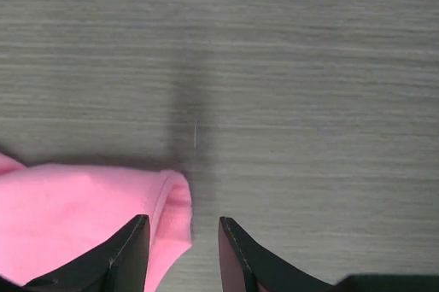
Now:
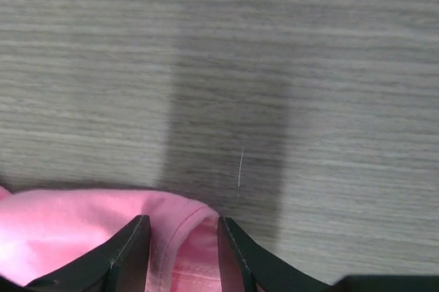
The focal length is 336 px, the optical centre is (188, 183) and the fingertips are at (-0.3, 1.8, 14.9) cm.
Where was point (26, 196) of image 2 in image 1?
[39, 170]
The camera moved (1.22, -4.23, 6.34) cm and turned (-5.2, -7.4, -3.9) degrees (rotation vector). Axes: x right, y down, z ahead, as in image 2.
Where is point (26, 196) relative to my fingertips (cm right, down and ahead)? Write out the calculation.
Match in image 1: (39, 170)
Lens distortion: small
Corrected for the turn = (39, 170) rotated by (5.2, 7.4, 3.9) degrees = (90, 132)
Disparity in x = 90 - 26 = 64 px
Pixels from centre = 90 - 188 = -98 px
Depth = (focal length * move right - pixels from centre * move ahead) / disparity = (336 * 1.22 - (-98) * 6.34) / 64 = (409.92 - (-621.32)) / 64 = 1031.24 / 64 = 16.1 cm
Right of the camera = (x - centre x) * depth / focal length = (26 - 188) * 16.1 / 336 = -7.8 cm
Down from the camera = (y - centre y) * depth / focal length = (196 - 183) * 16.1 / 336 = 0.6 cm
Offset = (right, down, depth) - fingertips = (-7.8, 0.6, 16.1) - (-0.3, 1.8, 14.9) = (-7.5, -1.2, 1.2) cm
Would closing now pinch that exact spot? no
